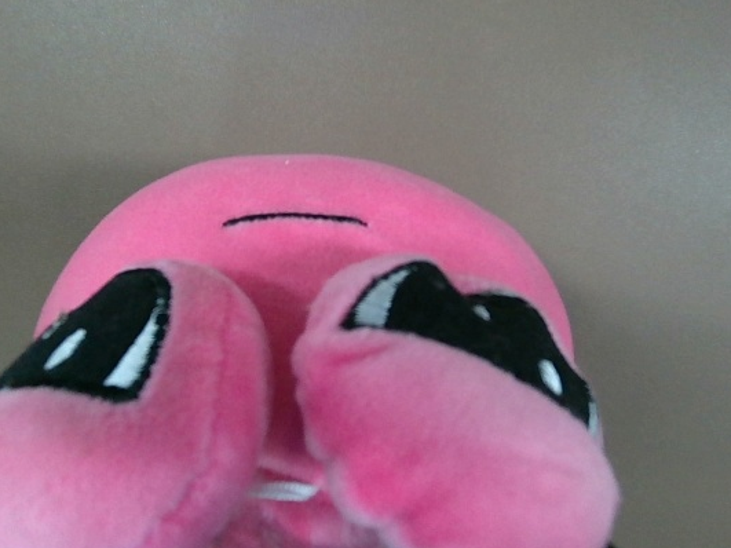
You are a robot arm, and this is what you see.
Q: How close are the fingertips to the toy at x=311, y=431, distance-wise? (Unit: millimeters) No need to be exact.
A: 91
